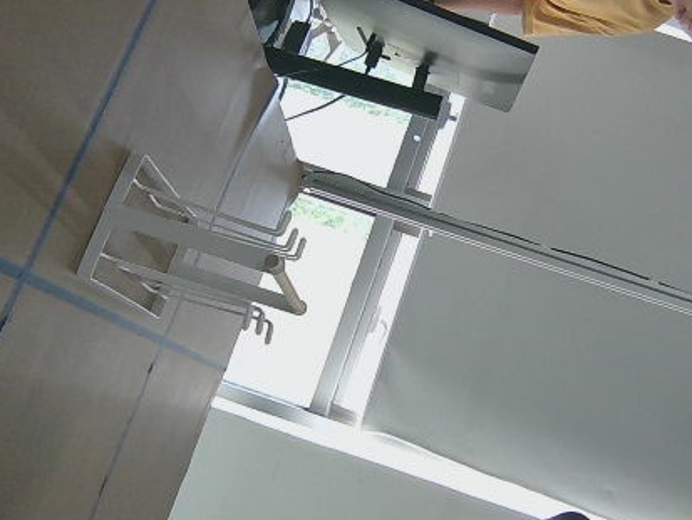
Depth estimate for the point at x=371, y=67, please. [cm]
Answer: ~130.4 cm
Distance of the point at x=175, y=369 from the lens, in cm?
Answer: ~113.2 cm
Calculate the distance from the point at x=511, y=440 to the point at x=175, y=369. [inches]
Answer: ~65.1 in
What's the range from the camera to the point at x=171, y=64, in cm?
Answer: ~79.3 cm
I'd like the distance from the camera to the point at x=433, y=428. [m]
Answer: ~2.552 m
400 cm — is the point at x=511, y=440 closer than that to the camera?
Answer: yep
